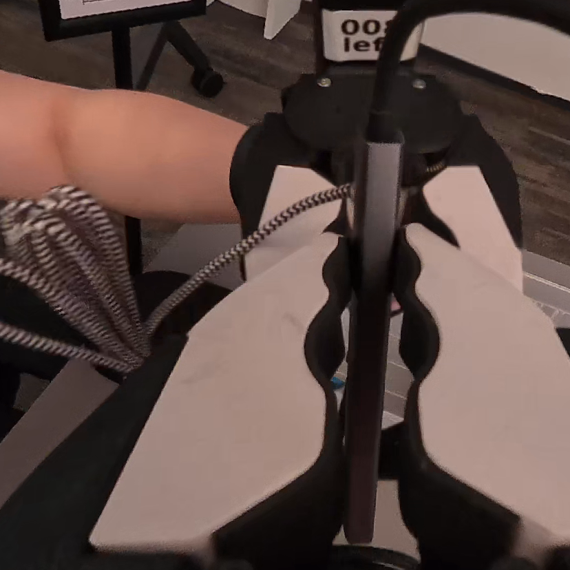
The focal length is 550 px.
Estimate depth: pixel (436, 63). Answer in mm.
2653

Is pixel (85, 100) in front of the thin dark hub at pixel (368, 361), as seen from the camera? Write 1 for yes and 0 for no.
0

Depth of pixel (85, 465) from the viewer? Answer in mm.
79

